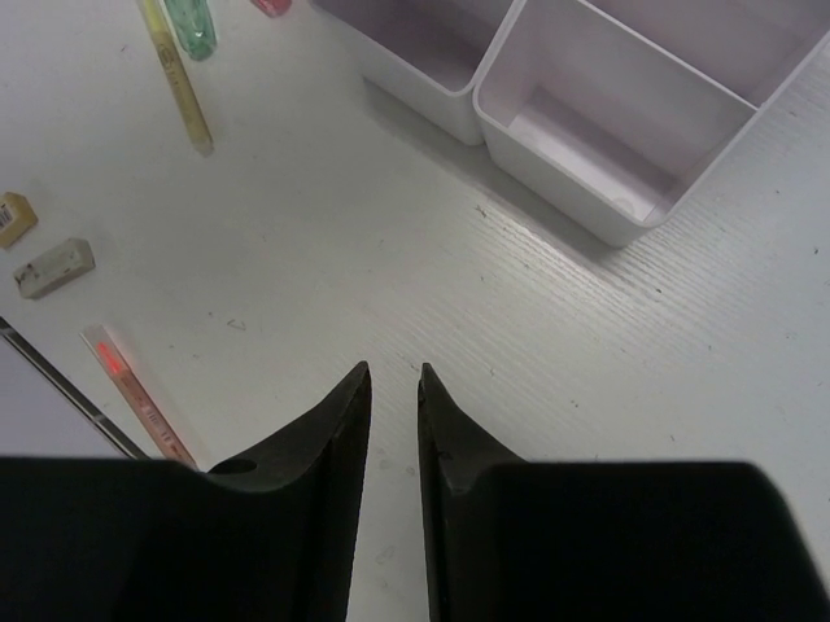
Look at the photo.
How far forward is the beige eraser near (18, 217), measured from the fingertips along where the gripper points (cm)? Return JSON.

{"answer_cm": 18.3}

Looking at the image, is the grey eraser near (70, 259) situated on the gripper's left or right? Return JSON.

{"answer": "left"}

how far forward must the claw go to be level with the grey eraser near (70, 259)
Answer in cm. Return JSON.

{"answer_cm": 15.4}

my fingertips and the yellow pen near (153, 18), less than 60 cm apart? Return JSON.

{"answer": true}

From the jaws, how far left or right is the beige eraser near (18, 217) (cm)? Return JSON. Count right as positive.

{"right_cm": -26.2}

